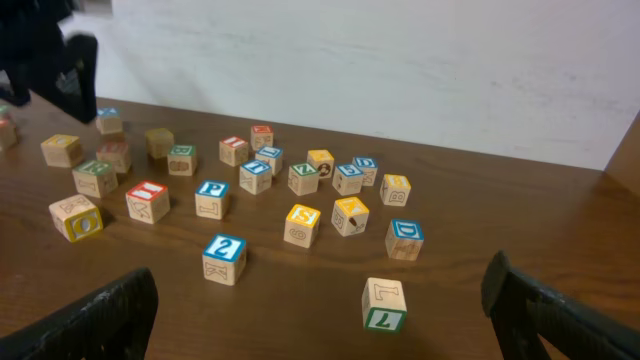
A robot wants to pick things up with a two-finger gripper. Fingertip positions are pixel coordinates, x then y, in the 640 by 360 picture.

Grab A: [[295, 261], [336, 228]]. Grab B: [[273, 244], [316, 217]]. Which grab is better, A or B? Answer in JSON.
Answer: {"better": "B", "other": "slips"}

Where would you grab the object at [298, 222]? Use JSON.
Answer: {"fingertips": [[279, 225], [324, 240]]}

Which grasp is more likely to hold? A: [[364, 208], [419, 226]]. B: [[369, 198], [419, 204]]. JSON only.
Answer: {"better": "B", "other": "misses"}

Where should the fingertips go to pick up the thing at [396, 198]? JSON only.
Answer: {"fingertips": [[367, 189], [418, 204]]}

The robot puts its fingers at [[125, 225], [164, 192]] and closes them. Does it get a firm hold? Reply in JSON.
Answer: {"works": true}

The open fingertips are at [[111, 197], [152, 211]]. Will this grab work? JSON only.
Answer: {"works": false, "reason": "finger_hits_object"}

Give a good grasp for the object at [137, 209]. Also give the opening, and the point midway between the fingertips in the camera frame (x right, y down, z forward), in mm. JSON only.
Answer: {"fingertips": [[134, 224], [172, 198]], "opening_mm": 54, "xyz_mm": [-176, 35, 349]}

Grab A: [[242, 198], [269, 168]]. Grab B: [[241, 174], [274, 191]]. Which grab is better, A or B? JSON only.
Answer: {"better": "B", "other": "blocked"}

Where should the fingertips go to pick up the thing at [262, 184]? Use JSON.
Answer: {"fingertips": [[237, 171], [274, 196]]}

